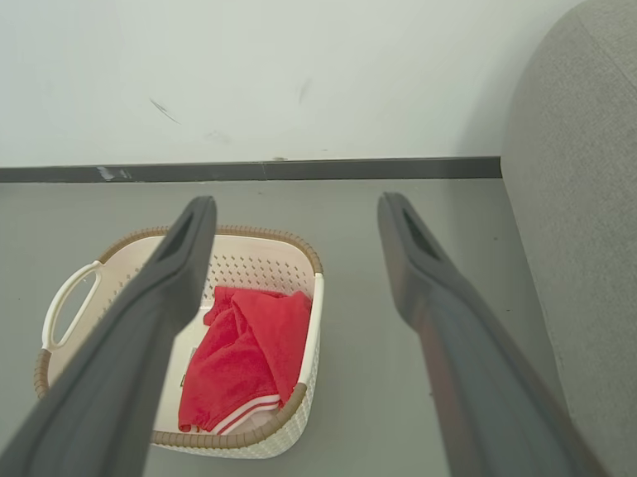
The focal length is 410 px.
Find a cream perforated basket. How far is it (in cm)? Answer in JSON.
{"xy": [265, 259], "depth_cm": 51.0}
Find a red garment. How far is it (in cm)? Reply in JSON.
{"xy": [243, 370], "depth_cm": 43.6}
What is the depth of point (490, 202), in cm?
64.2
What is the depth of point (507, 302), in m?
0.521
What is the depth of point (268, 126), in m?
0.690
